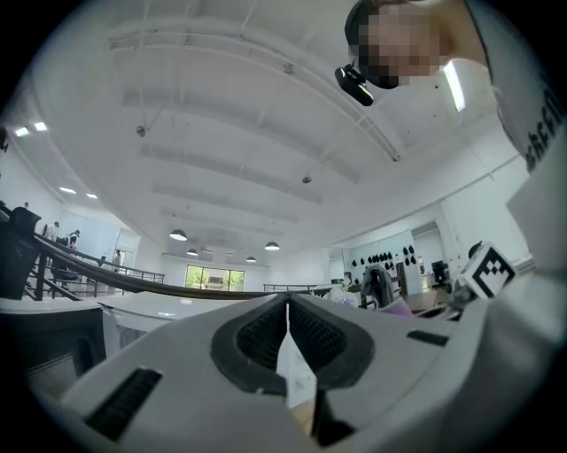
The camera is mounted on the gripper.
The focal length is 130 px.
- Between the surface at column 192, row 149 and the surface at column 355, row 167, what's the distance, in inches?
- 157.5 in
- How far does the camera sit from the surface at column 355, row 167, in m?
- 3.034 m
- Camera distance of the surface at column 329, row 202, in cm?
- 430.8 cm
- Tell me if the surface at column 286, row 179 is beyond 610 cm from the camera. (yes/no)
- no
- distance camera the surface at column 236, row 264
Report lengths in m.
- 6.052 m
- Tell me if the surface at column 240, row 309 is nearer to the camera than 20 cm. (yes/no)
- yes
